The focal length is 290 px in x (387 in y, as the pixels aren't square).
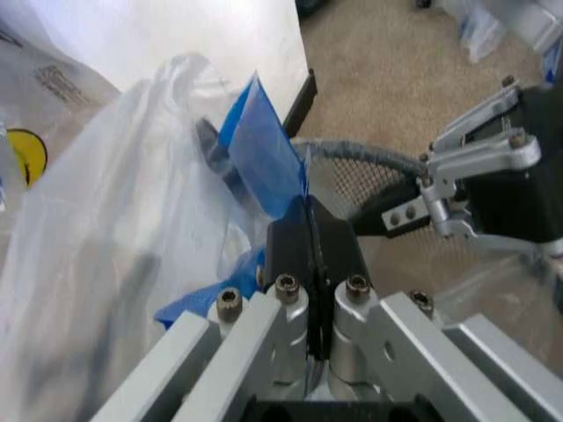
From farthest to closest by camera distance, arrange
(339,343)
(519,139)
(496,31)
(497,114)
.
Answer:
(496,31) > (497,114) > (519,139) > (339,343)

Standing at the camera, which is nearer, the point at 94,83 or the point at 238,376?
the point at 238,376

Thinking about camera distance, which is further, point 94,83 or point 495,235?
point 94,83

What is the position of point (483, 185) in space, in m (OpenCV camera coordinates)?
(0.103, -0.011, 0.144)

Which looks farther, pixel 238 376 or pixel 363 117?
pixel 363 117

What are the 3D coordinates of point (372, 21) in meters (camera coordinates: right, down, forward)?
(0.258, -0.403, 0.793)

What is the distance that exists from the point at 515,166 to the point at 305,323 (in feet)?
0.370

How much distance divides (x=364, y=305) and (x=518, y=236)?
0.341ft

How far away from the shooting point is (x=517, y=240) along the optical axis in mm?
140

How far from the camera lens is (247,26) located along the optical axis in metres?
0.486

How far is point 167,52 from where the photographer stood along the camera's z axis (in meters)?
0.376

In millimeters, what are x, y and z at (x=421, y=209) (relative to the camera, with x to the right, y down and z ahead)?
(92, -2, 186)

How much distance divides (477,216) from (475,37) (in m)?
0.606

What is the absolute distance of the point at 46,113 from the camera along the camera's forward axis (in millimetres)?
281

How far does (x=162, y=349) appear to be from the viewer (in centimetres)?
7.1

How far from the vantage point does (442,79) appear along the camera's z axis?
62.6 cm

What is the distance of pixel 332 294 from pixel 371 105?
0.632 meters

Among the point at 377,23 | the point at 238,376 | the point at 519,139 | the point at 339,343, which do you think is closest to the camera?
the point at 238,376

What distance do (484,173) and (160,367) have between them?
6.12 inches

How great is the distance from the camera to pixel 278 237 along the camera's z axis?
0.117 metres

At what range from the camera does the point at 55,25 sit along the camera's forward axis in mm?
275

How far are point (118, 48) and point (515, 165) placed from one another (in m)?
0.373

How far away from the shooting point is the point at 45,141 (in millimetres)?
285
